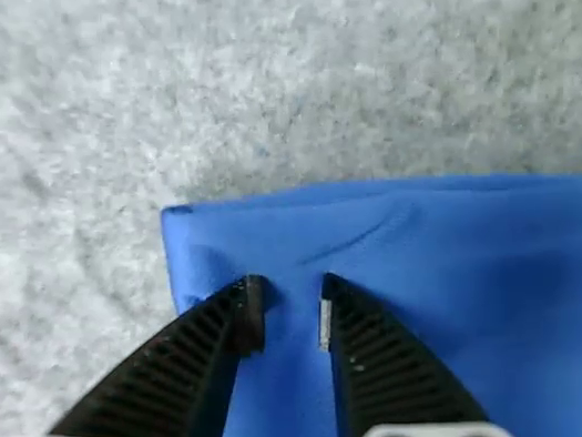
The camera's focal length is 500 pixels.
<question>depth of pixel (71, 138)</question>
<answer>4.4 inches</answer>
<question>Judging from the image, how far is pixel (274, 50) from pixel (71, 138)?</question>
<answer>1.9 inches</answer>
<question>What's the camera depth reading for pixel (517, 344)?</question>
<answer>5.0 inches</answer>
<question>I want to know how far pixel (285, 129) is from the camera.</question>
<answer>4.4 inches</answer>
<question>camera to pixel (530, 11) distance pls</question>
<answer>4.3 inches</answer>
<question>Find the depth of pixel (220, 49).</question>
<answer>4.2 inches</answer>
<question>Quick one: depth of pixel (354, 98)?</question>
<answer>4.4 inches</answer>
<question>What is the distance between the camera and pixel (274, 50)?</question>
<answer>4.2 inches</answer>
